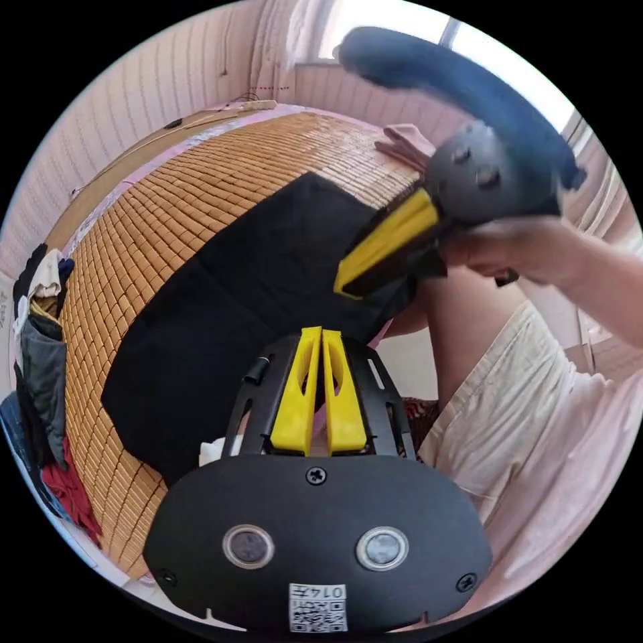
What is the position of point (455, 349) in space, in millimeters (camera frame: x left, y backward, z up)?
(-213, -260, -33)

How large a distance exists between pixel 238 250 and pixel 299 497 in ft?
1.07

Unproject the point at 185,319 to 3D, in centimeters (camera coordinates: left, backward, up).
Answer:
(20.9, -24.0, 1.4)

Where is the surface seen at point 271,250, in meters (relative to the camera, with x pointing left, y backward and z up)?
(0.085, -0.286, 0.128)

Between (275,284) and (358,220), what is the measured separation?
8.25 inches

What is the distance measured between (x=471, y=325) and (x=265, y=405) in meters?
0.31

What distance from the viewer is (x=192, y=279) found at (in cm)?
25.8

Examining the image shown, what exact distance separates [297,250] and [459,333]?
11.71 inches

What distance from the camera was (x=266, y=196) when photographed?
34.7cm

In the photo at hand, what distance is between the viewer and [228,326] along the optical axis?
24.3 cm

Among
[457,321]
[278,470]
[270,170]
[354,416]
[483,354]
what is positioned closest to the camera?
[278,470]

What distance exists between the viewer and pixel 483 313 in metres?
0.23

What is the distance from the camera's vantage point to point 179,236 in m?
0.30

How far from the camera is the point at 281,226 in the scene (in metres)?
0.30

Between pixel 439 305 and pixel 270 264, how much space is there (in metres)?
0.31

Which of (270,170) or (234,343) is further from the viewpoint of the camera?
(270,170)

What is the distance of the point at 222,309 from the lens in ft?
0.82

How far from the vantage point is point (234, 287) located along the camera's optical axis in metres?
0.26

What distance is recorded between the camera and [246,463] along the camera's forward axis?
0.155 feet

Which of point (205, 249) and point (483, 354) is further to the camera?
point (205, 249)

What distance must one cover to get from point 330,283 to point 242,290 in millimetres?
133

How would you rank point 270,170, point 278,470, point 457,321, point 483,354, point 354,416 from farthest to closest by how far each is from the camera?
1. point 270,170
2. point 457,321
3. point 483,354
4. point 354,416
5. point 278,470
